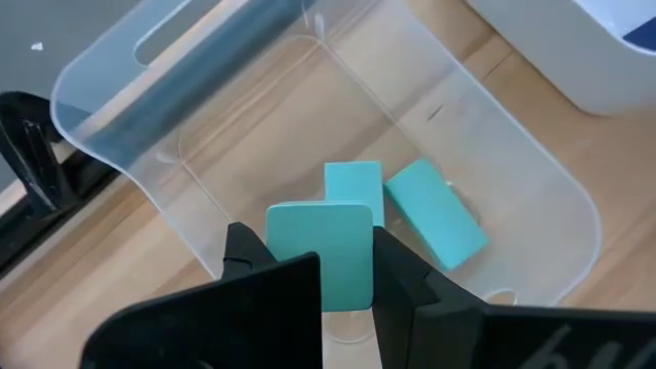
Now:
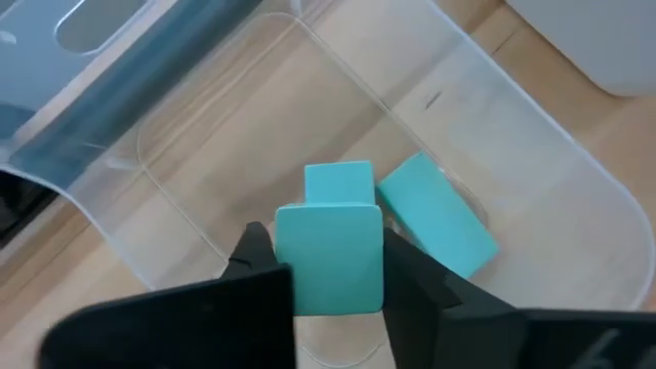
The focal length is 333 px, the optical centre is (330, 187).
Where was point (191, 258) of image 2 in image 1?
[221, 242]
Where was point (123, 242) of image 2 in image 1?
[163, 226]
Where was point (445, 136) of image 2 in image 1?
[444, 145]
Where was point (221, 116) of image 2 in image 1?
[253, 121]
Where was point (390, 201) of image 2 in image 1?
[396, 197]
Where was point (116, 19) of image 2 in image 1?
[174, 38]
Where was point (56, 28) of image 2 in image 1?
[137, 45]
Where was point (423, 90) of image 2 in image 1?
[427, 105]
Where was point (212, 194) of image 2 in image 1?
[242, 187]
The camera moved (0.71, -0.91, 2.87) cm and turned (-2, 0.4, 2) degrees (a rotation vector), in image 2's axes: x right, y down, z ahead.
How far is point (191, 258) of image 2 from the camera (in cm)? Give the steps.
In image 1: (221, 242)
Lens distortion: small
Corrected for the turn = (221, 242) rotated by (2, -0.4, -2) degrees = (221, 234)
Disparity in x = 221 - 191 = 30 px
Pixels from centre = 221 - 330 = -109 px
Depth = (focal length * move right - pixels from centre * move ahead) / disparity = (333 * 0.71 - (-109) * 2.87) / 30 = (236.43 - (-312.83)) / 30 = 549.26 / 30 = 18.3 cm
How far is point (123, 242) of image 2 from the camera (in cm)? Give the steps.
In image 1: (163, 226)
Lens distortion: small
Corrected for the turn = (163, 226) rotated by (2, -0.4, -2) degrees = (162, 220)
Disparity in x = 162 - 123 = 39 px
Pixels from centre = 162 - 330 = -168 px
Depth = (focal length * move right - pixels from centre * move ahead) / disparity = (333 * 0.71 - (-168) * 2.87) / 39 = (236.43 - (-482.16)) / 39 = 718.59 / 39 = 18.4 cm
